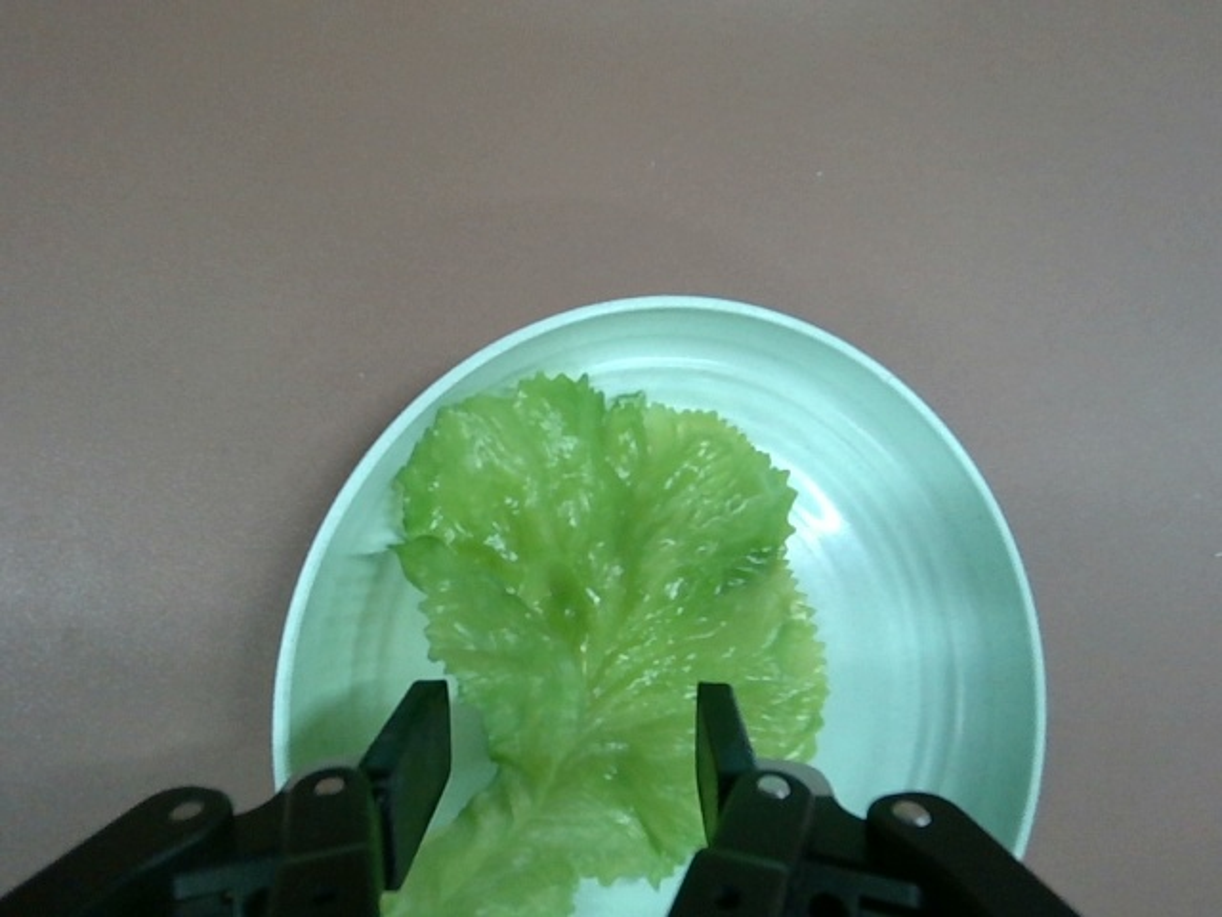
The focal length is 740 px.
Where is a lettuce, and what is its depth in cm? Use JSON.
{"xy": [592, 549], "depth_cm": 18.3}
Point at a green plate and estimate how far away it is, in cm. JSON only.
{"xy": [902, 549], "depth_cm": 21.0}
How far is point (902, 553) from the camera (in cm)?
21.0
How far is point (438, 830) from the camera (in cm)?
16.7
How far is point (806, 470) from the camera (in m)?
0.209
